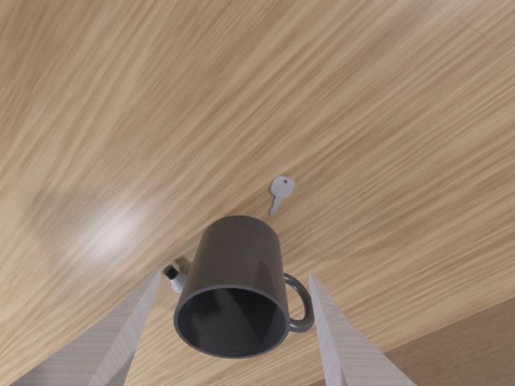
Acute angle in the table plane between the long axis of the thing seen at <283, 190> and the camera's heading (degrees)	18
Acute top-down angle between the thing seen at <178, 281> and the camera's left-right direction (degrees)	60
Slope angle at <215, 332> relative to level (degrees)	90
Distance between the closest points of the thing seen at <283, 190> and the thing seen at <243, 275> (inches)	0.5
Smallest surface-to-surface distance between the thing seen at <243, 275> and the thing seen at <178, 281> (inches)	1.0
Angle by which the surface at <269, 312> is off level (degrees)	90
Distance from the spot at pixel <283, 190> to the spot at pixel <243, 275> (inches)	3.5
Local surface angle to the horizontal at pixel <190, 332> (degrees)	90
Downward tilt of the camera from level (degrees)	64
